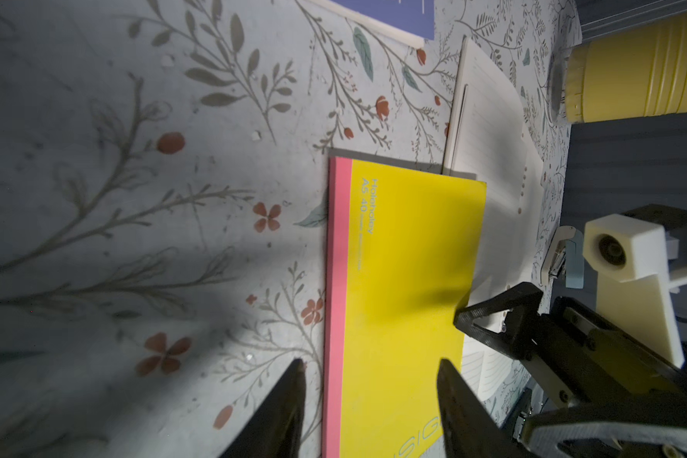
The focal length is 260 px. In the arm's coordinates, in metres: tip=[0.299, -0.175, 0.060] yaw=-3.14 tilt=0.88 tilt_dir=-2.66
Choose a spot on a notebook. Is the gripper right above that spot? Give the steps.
Notebook: at (405, 217)
Spot straight below the gripper: (303, 331)
Gap right in the picture: about 0.066 m
Gap up in the picture: about 0.048 m
Picture right, in the arm's axes = (cos(yaw), sin(yaw)) = (cos(-3.14), sin(-3.14)) = (-1.000, -0.002)
Picture up, in the arm's axes = (-sin(yaw), cos(yaw)) = (0.002, -1.000)
Move = gap right * picture right + gap up * picture up = 0.066 * (-1.000, -0.002) + 0.048 * (0.002, -1.000) = (-0.066, -0.048) m
Target = tip + move = (0.299, -0.175) + (-0.066, -0.048) = (0.233, -0.223) m
Length of the move = sqrt((-0.066)^2 + (-0.048)^2) = 0.082 m
Lined up (within 0.02 m)? 0.082 >= 0.02, so no
